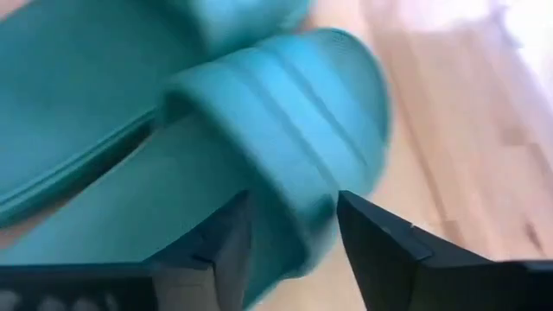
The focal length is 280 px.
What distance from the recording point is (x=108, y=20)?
14.5 centimetres

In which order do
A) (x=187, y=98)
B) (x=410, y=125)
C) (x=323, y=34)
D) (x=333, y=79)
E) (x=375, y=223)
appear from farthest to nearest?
(x=410, y=125)
(x=323, y=34)
(x=333, y=79)
(x=187, y=98)
(x=375, y=223)

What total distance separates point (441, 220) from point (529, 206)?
0.08m

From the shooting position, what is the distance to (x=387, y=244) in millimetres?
72

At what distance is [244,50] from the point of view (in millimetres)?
129

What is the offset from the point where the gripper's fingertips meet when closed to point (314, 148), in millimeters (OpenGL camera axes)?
(6, 22, -5)

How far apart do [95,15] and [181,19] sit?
5.2 centimetres

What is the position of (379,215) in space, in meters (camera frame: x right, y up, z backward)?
(0.031, -0.018, -0.083)

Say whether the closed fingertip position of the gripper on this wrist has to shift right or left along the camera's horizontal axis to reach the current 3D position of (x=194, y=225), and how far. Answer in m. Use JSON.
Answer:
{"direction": "left", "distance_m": 0.047}

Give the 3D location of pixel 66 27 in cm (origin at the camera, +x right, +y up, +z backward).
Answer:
(-10.8, 6.7, -14.4)

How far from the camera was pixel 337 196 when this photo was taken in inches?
4.48

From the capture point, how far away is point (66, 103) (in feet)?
0.44

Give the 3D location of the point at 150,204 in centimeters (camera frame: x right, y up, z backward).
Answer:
(-5.7, -2.2, -12.8)

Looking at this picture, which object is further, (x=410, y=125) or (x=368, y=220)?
(x=410, y=125)

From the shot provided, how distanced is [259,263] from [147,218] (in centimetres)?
5.4

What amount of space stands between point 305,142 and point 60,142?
11.1cm

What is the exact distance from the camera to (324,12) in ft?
0.73

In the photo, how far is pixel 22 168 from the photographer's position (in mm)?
120

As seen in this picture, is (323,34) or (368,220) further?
(323,34)

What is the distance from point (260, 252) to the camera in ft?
0.38

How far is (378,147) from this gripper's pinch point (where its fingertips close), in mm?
59

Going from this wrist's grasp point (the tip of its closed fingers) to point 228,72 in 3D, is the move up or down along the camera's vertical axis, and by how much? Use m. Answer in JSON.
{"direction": "up", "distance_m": 0.052}

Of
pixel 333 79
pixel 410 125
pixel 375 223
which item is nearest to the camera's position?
pixel 375 223

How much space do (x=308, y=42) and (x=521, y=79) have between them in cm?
23.4

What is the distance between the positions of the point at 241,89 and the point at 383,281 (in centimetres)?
8.1

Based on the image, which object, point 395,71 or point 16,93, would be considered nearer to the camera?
point 16,93

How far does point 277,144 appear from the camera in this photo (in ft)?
0.35
